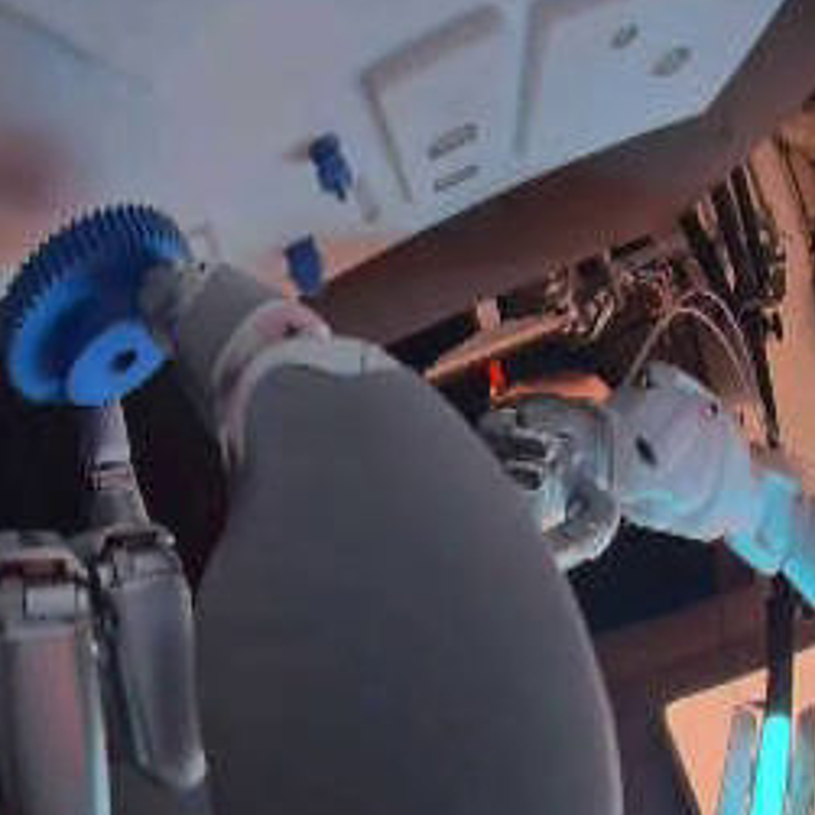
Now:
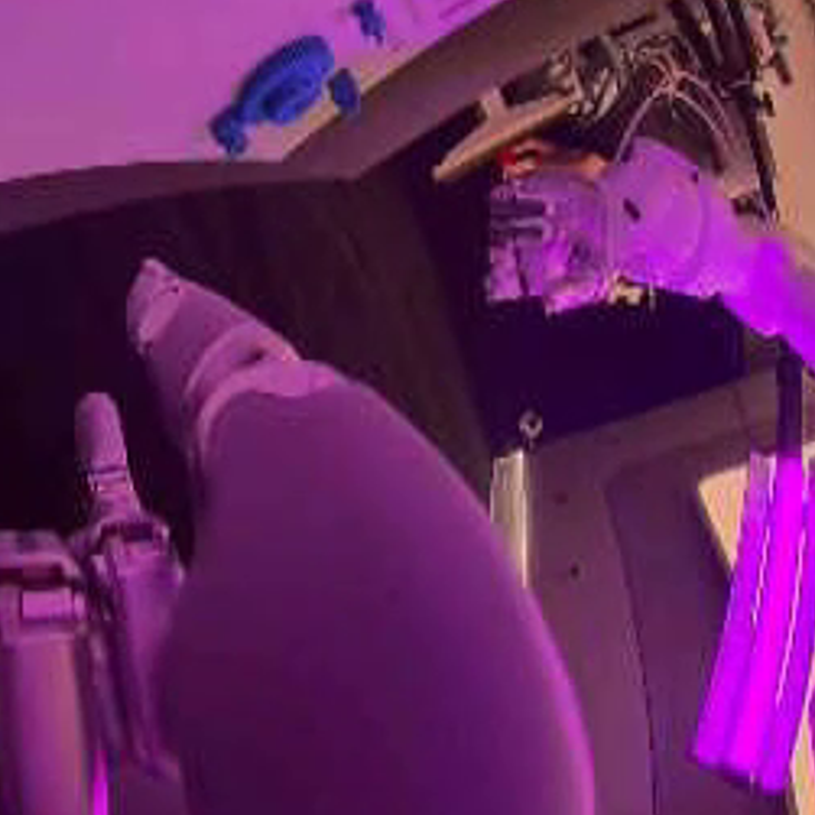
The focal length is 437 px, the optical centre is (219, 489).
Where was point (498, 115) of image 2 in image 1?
[492, 327]
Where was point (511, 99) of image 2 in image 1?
[506, 311]
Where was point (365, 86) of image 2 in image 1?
[332, 270]
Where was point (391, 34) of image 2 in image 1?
[361, 195]
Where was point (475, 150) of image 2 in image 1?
[463, 360]
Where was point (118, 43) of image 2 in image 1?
out of view
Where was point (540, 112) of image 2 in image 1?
[533, 328]
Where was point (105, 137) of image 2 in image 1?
out of view
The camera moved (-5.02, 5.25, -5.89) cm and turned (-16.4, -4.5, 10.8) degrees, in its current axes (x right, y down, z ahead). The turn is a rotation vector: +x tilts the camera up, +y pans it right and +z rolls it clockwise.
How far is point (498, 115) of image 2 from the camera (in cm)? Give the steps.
Match in image 1: (492, 327)
Lens distortion: too large to triangulate
Depth ≈ 113.4 cm
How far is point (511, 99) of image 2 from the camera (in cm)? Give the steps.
Match in image 1: (506, 311)
Lens distortion: too large to triangulate
Depth ≈ 113.6 cm
